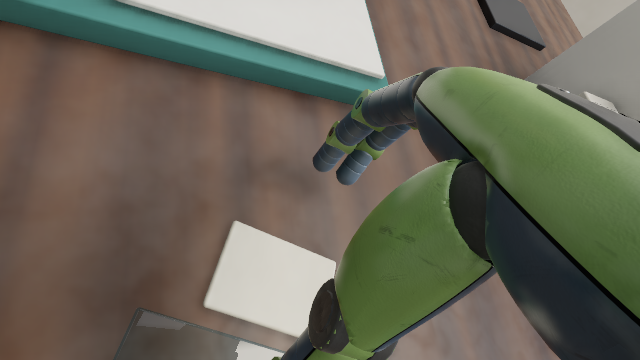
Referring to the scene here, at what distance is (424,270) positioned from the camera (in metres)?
0.08

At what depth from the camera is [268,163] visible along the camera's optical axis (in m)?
0.25

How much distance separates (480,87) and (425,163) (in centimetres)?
24.2

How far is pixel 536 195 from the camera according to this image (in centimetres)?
6.2

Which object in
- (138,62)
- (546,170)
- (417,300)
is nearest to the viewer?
(546,170)

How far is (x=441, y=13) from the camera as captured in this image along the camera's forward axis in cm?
48.5

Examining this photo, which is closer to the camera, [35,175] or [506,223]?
[506,223]

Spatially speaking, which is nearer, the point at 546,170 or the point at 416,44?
the point at 546,170

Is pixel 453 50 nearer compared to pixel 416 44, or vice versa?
pixel 416 44

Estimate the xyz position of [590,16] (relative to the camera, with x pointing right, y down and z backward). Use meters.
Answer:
(1.612, -0.974, -2.217)

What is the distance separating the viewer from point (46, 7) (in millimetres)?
197

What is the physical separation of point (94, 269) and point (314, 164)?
0.408 feet

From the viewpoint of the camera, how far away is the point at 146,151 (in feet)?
0.68

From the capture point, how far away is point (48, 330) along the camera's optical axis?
6.07 inches

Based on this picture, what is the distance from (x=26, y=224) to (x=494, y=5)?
628 millimetres

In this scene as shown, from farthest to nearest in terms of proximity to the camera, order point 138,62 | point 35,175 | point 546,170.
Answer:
point 138,62 → point 35,175 → point 546,170

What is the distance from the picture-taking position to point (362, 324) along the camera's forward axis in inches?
3.84

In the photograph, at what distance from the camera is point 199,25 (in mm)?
238

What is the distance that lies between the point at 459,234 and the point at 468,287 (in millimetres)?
15

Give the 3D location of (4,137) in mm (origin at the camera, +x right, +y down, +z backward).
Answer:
(-150, -20, -177)

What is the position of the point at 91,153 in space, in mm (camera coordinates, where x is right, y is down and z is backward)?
(-119, -14, -194)

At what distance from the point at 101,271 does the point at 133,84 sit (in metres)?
0.11

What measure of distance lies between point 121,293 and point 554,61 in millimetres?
527
